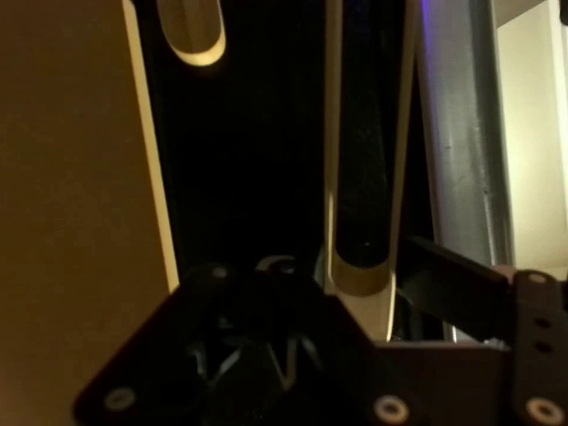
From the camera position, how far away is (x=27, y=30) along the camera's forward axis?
17.5cm

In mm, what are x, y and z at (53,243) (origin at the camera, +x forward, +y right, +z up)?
(187, -99, -13)

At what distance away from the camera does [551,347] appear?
0.086 metres

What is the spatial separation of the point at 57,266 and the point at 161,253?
4.4 cm

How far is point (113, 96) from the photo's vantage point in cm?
18.3

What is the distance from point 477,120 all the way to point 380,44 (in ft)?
0.192

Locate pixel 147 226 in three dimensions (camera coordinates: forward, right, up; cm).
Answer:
(19.2, -6.0, -0.6)

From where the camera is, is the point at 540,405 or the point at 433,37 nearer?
the point at 540,405

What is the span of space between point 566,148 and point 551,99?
0.321 metres

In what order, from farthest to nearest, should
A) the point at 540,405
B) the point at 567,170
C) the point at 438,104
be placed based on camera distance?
the point at 567,170 → the point at 438,104 → the point at 540,405

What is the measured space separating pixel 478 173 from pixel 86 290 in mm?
189

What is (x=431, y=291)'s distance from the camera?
15.0 centimetres

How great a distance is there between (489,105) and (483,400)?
0.163m

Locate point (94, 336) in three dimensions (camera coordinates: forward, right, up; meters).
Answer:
(0.194, -0.085, -0.055)

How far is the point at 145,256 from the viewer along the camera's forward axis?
7.62 inches

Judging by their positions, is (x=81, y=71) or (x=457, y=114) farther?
(x=457, y=114)

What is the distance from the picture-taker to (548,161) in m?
2.711

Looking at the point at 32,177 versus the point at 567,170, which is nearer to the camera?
the point at 32,177

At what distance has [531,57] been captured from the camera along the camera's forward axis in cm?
266.1

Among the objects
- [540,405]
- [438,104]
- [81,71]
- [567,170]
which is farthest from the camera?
[567,170]

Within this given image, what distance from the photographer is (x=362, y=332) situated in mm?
92

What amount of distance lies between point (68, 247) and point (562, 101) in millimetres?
3166

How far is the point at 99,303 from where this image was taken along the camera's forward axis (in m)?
0.193
